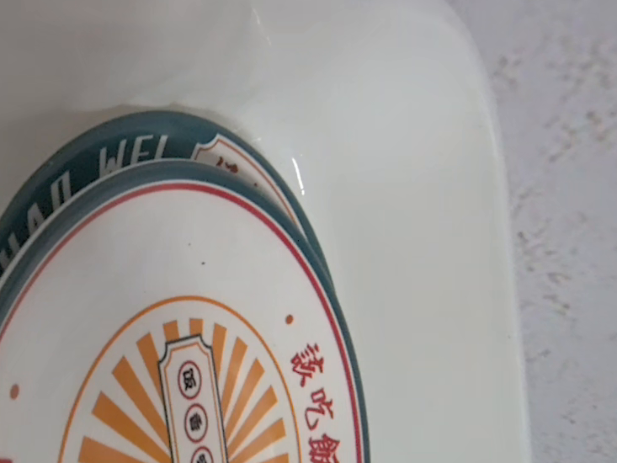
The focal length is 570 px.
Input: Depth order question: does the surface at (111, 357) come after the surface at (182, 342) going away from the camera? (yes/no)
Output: no
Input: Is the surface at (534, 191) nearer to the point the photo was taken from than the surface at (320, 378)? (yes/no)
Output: no
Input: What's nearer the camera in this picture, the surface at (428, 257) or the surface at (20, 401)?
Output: the surface at (20, 401)
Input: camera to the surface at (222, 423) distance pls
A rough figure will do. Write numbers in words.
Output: seventeen centimetres
